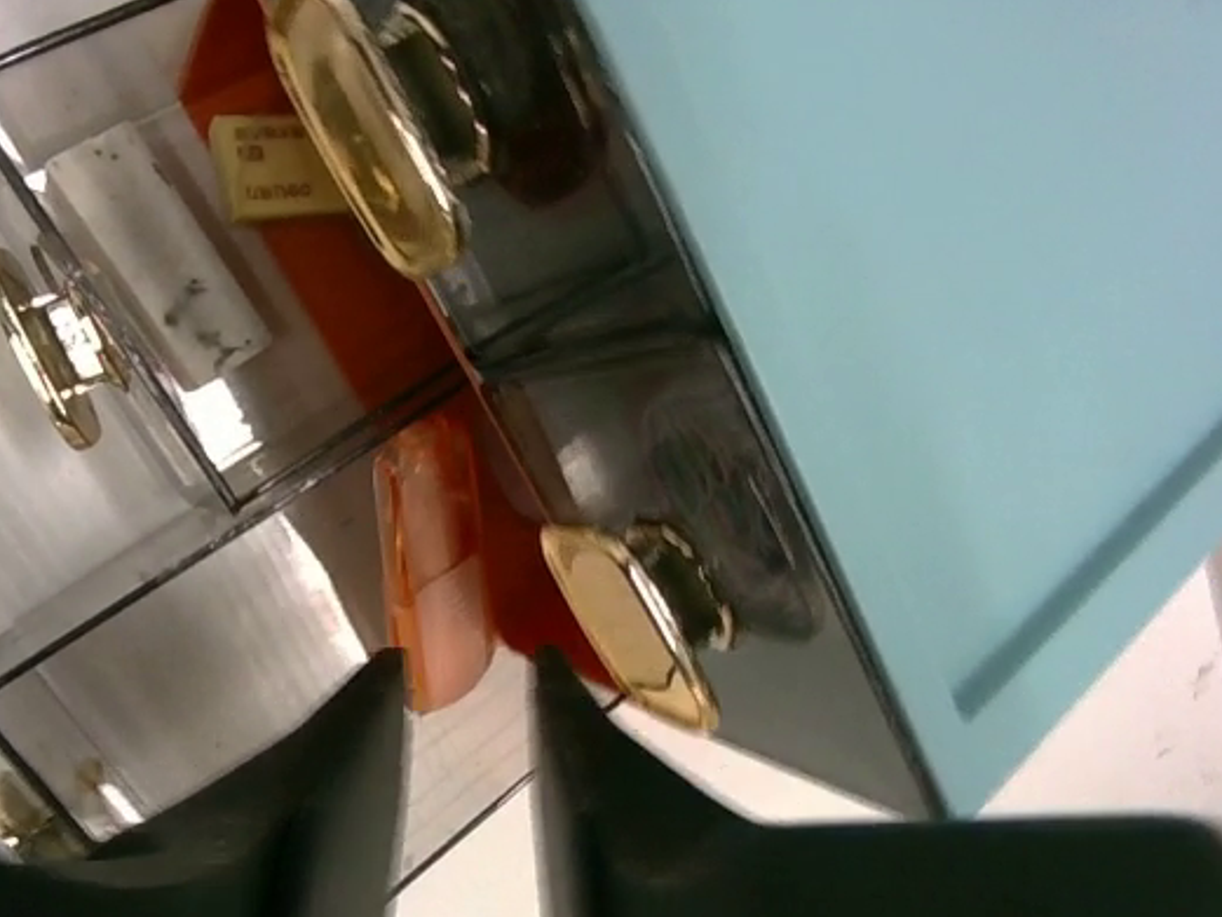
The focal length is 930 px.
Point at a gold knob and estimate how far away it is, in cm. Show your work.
Location: (62, 352)
Endpoints: (18, 360), (91, 317)
Apparent span = sqrt((91 - 18)**2 + (360 - 317)**2) = 85 px
Actual span ~ 1.5 cm
Depth = focal length * actual span / apparent span = 930 * 1.5 / 85 = 16.4 cm
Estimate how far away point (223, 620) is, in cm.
22.8
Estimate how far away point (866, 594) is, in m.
0.12
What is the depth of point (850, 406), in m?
0.12
